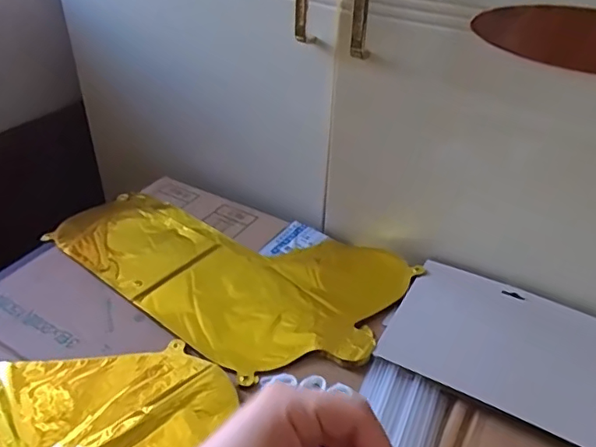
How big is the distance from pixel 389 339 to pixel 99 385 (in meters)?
0.268

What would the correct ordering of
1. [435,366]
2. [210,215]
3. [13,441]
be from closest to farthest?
[13,441]
[435,366]
[210,215]

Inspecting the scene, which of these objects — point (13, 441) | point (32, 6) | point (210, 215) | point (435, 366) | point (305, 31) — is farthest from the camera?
point (32, 6)

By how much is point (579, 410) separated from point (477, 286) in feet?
0.527

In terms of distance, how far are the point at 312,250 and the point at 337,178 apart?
0.303ft

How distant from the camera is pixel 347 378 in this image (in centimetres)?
48.9

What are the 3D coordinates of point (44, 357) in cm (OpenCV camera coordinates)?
(-24.1, 12.7, 51.0)

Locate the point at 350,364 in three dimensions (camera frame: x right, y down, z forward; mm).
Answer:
(48, 131, 500)

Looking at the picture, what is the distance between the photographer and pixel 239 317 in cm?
54.7

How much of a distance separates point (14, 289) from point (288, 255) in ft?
0.993

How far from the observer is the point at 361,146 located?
648mm

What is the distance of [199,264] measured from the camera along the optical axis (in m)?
0.608

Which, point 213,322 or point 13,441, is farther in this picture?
point 213,322

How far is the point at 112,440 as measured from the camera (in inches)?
16.90

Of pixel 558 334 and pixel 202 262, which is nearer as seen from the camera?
pixel 558 334

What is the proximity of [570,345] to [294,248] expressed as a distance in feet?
1.021

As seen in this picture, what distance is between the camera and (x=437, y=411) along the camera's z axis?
466mm

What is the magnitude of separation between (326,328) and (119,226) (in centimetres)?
30.8

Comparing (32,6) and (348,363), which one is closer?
(348,363)

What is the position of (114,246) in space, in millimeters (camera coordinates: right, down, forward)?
(-219, 27, 642)

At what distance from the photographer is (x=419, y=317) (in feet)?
1.785

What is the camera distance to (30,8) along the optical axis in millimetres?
981

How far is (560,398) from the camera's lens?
473 millimetres
